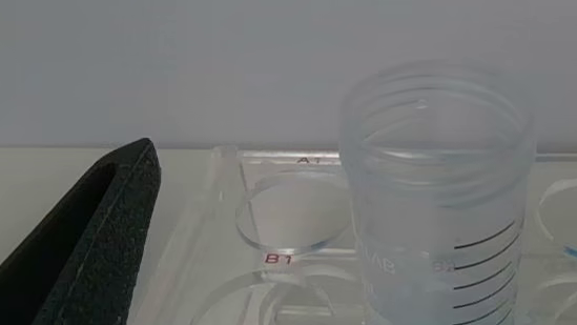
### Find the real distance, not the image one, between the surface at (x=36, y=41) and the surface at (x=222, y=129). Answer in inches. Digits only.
3.5

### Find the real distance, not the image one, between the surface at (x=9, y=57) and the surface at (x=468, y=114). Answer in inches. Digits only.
8.2

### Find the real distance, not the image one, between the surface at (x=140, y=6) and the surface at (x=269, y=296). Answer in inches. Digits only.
5.3

